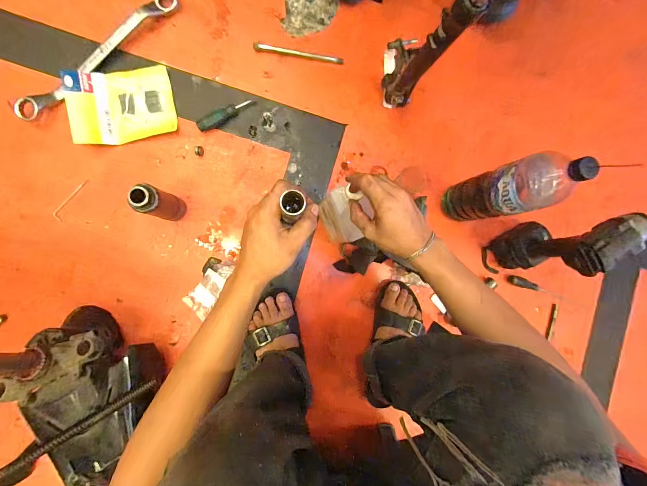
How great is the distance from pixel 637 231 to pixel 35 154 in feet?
3.695

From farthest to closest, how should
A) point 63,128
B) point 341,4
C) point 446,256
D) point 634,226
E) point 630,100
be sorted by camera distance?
point 630,100, point 341,4, point 63,128, point 634,226, point 446,256

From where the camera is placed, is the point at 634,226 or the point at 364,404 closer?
the point at 634,226

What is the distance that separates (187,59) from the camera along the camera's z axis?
2.107 ft

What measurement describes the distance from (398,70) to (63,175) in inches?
28.75

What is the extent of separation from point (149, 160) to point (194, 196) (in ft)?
0.386

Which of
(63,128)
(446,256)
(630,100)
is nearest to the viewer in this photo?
(446,256)

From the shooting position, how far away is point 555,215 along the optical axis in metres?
0.819

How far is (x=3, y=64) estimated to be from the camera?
0.611m

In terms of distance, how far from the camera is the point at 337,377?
0.657m

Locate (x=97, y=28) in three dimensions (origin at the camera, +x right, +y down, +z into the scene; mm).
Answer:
(-504, -478, 653)

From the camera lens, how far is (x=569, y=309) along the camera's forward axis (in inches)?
28.91

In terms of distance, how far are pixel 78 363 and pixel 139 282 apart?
0.599 feet

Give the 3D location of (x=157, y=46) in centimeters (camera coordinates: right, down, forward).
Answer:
(-35.9, -42.4, 63.2)

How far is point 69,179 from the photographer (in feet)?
2.006

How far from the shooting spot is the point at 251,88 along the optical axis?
65.7cm

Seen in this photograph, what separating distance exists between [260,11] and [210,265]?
581mm

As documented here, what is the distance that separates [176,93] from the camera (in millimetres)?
638

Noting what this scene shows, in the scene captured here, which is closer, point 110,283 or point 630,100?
point 110,283

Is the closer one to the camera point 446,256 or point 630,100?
point 446,256

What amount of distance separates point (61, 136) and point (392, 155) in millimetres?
705

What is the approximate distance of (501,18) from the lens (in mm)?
739

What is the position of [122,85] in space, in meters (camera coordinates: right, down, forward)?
(-0.426, -0.334, 0.620)
